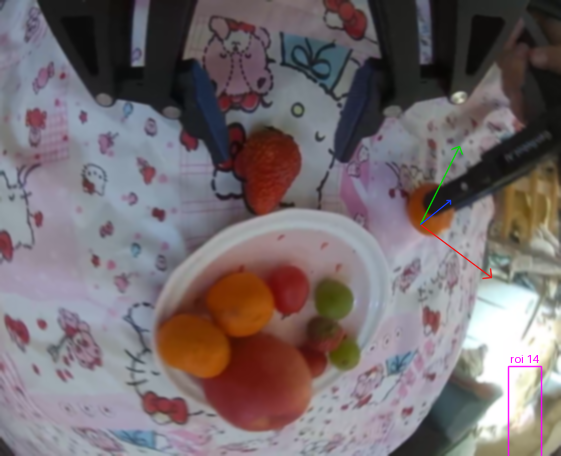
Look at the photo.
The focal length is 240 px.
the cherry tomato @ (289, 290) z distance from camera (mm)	162
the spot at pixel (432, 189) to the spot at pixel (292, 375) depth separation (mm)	26
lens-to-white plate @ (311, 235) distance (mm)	169
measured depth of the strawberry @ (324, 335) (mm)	184
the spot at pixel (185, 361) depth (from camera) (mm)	111
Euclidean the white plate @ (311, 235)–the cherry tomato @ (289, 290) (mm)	41
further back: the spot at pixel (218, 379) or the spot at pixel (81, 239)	spot at pixel (218, 379)
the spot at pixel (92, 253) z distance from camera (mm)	107
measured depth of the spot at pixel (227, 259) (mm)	151
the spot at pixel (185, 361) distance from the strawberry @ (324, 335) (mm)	116
